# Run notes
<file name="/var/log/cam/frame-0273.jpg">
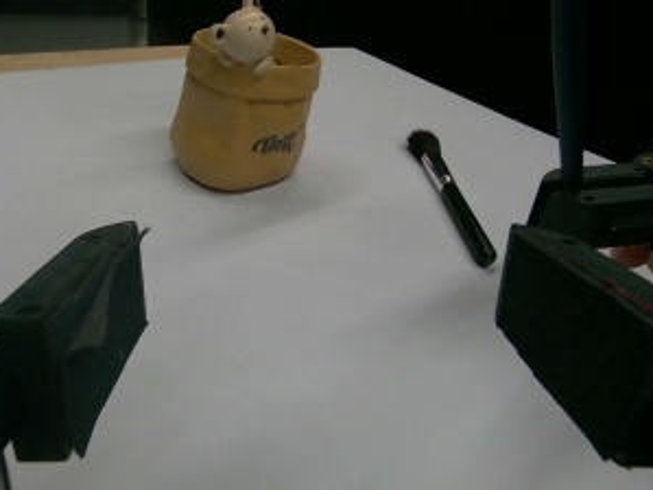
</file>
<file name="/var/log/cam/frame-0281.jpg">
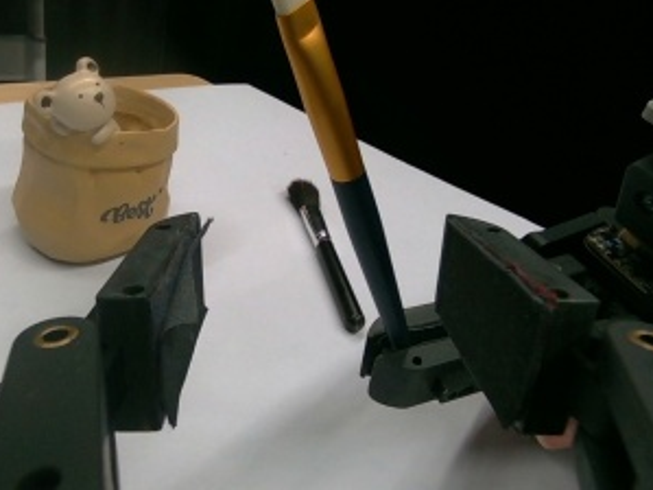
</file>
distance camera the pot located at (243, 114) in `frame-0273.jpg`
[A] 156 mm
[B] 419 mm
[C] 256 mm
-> C
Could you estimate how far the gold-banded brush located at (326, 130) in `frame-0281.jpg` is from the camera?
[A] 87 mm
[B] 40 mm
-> A
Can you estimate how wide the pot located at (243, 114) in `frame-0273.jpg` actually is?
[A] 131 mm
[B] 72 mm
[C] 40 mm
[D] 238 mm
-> B
